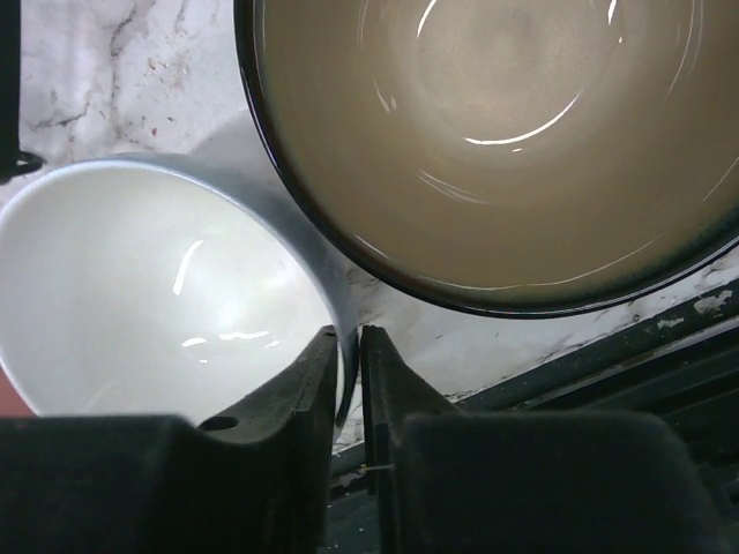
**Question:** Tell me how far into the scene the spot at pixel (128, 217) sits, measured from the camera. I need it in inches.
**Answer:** About 5.9 inches.

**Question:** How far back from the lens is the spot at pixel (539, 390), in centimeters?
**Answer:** About 20.2 centimeters.

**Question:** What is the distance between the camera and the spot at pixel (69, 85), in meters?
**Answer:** About 0.172 meters.

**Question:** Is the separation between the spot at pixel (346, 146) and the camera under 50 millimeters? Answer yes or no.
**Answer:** No.

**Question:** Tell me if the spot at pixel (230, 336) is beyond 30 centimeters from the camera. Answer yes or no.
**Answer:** No.

